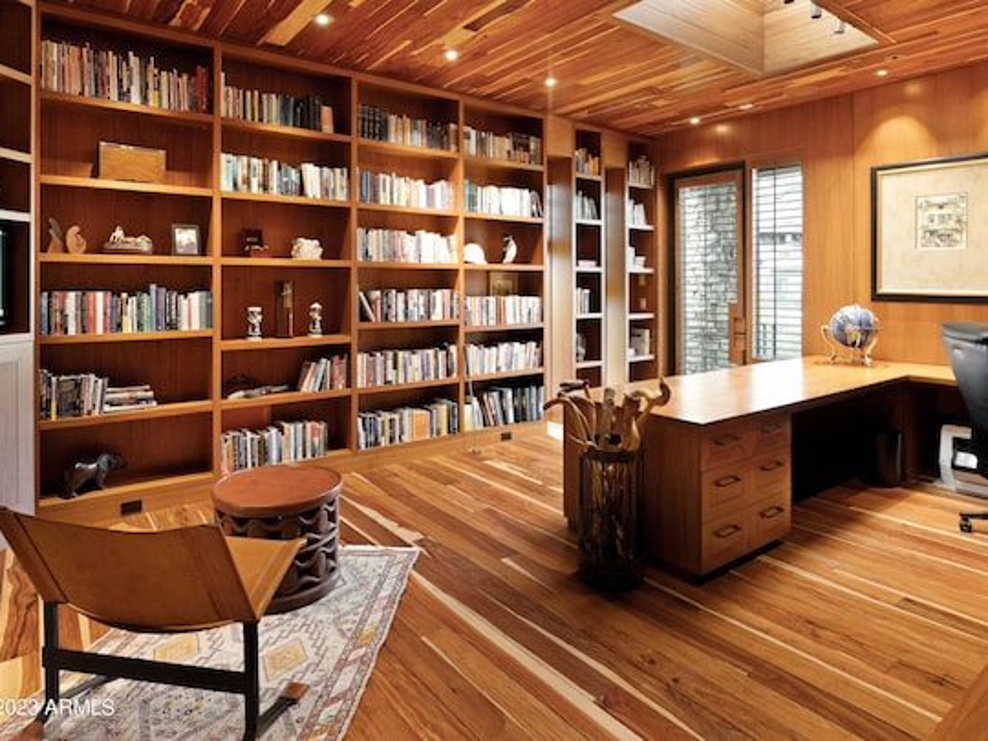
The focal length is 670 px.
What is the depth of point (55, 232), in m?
3.637
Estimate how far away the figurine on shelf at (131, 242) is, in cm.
383.8
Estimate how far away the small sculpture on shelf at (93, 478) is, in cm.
367.8
